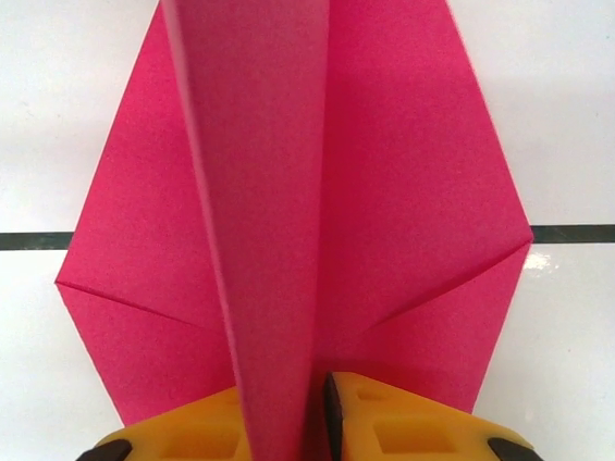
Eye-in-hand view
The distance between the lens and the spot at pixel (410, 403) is 7.3 centimetres.
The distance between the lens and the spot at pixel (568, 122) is 9.3 centimetres.
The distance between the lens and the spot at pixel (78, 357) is 9.4 centimetres.
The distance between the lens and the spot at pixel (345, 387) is 8.0 centimetres.
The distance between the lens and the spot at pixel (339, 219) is 8.7 centimetres.
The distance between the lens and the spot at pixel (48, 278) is 9.4 centimetres.
